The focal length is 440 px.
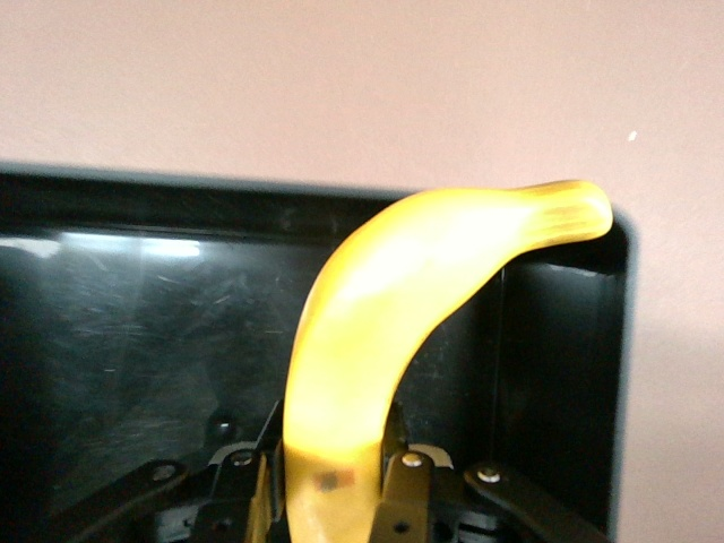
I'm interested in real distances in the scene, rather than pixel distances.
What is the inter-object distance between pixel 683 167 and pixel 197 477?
0.291 meters

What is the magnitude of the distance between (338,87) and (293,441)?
19.1 centimetres

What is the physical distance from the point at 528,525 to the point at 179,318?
199mm

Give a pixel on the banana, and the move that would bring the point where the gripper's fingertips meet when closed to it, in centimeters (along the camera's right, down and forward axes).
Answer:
(430, 272), offset (2.7, -6.3, -5.0)

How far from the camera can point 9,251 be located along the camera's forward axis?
9.09 inches

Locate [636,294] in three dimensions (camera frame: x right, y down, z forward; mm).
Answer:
(156, 11, 250)

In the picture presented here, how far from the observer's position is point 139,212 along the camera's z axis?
0.645ft

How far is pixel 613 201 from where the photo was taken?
0.818ft

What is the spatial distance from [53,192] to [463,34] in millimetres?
217

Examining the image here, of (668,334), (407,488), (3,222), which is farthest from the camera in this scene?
(668,334)

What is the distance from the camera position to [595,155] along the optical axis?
0.248 meters

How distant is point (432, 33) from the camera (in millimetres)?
243

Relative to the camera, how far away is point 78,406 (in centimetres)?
23.3

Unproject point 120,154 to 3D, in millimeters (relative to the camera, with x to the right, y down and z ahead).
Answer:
(-132, -66, 235)

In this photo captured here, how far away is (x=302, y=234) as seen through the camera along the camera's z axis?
226mm

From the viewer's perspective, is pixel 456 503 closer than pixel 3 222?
Yes

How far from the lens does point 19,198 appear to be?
0.605ft

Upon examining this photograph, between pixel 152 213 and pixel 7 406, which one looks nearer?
pixel 152 213
